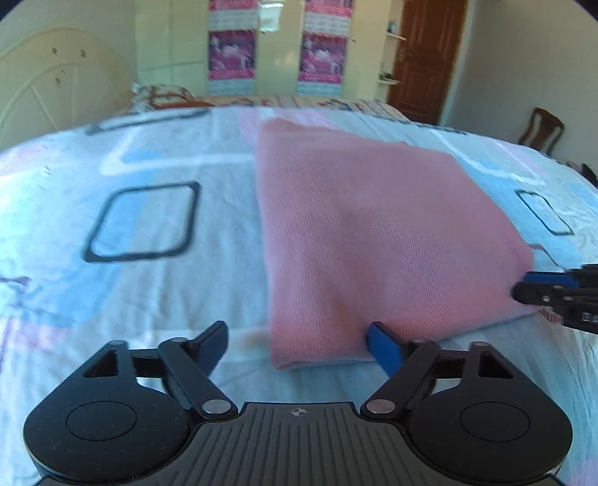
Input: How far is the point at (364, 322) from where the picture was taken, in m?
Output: Roughly 0.156 meters
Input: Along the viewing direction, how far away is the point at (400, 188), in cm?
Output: Roughly 23.2 centimeters
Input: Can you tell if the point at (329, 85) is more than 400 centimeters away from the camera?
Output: No
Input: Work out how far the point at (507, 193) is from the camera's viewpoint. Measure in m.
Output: Roughly 0.384 meters
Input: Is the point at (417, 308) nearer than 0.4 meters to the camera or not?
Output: Yes
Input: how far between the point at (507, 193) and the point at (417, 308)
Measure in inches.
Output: Roughly 15.6 inches
